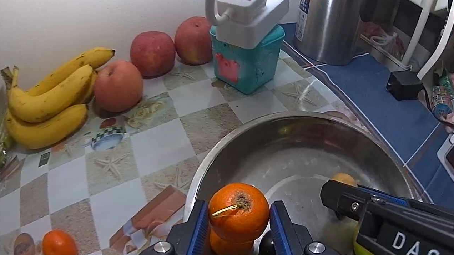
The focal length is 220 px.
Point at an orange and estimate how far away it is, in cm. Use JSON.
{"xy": [239, 209], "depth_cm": 11.5}
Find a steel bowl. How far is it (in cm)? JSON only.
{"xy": [287, 155], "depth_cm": 23.9}
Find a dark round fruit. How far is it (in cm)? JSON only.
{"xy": [267, 251], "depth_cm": 16.5}
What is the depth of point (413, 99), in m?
0.317
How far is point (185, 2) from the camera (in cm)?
33.1
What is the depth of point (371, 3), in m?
0.215
